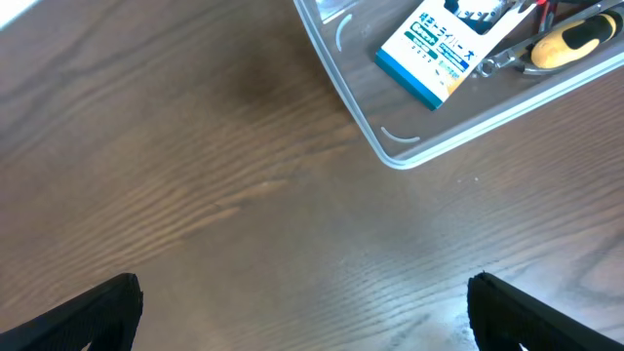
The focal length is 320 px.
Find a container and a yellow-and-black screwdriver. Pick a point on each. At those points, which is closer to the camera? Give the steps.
Container: pixel (412, 133), depth ≈ 31.2 cm
Yellow-and-black screwdriver: pixel (568, 44), depth ≈ 25.4 cm
Depths: 25.4 < 31.2
Answer: yellow-and-black screwdriver
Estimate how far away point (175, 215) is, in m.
0.357
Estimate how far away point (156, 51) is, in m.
0.367
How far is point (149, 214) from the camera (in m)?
0.363
